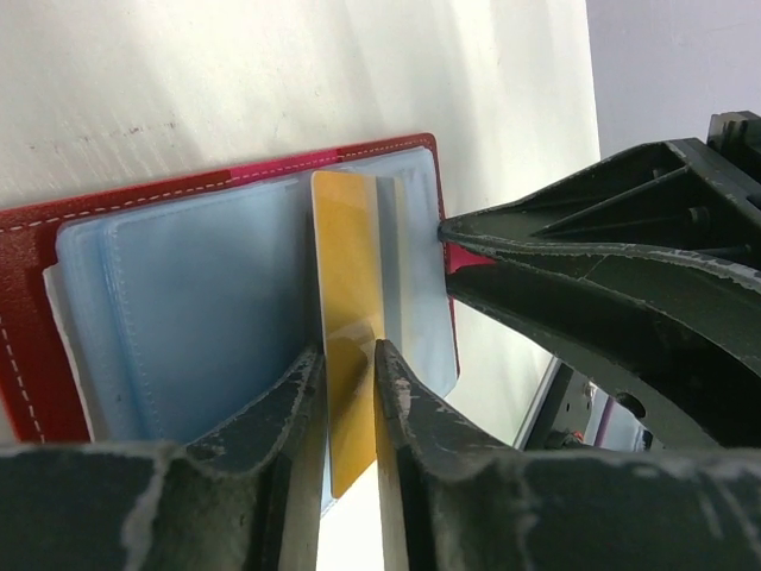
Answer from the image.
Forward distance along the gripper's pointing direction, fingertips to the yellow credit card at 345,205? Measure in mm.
26 millimetres

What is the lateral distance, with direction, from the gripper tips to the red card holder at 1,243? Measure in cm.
6 centimetres to the left

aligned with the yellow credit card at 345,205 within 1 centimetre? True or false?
false

